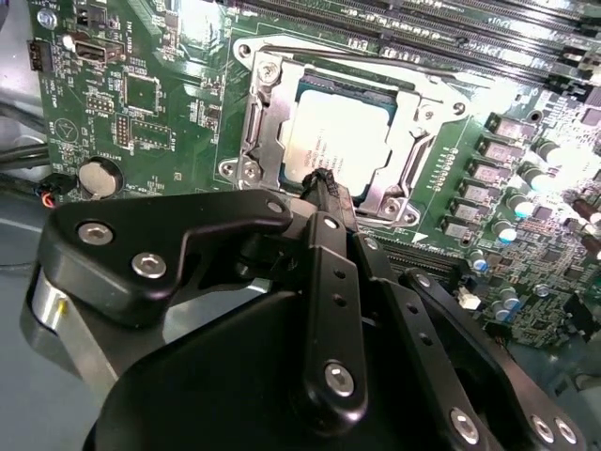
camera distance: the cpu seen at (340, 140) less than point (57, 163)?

Yes

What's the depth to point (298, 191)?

18.2 centimetres

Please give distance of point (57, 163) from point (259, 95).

12.1 centimetres

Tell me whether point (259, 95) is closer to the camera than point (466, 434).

No

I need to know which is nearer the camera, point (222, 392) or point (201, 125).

Point (222, 392)

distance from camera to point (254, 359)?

6.9 centimetres

